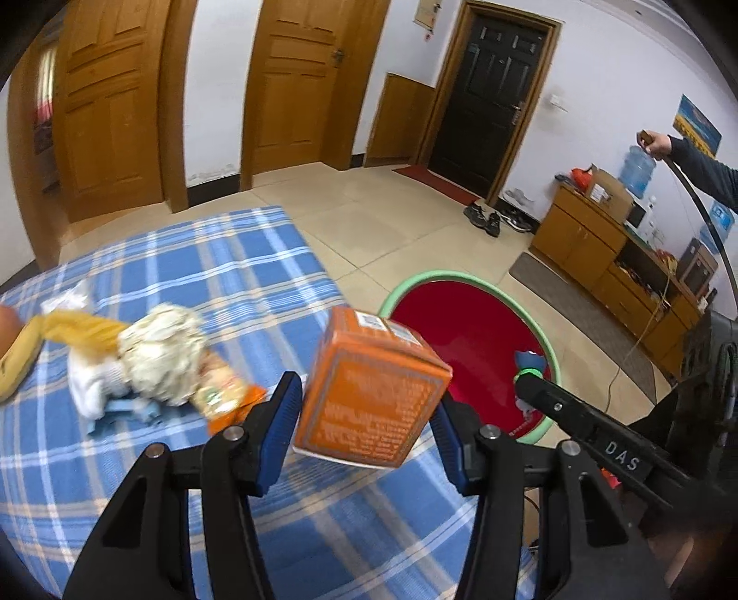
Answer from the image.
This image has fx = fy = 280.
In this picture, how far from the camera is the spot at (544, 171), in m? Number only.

1.83

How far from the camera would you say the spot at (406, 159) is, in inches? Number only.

102

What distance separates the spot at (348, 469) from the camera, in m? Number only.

0.17

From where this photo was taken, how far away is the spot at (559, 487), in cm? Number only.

5

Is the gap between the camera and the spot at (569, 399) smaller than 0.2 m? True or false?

true

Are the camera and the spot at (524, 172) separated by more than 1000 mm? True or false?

true

